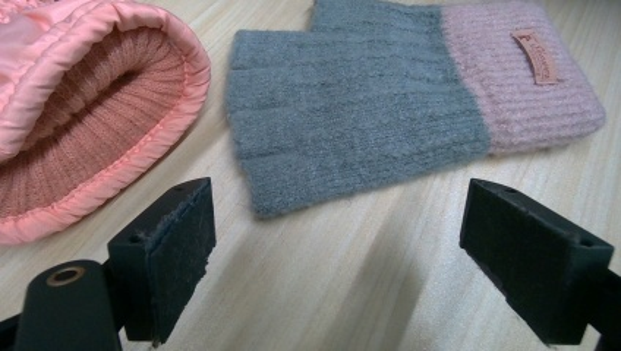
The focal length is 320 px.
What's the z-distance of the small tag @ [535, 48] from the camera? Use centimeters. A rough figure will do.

about 15 cm

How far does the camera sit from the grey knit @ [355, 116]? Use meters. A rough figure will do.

about 0.14 m

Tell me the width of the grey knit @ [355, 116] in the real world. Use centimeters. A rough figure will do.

about 11 cm

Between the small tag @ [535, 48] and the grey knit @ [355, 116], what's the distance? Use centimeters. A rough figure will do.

about 10 cm

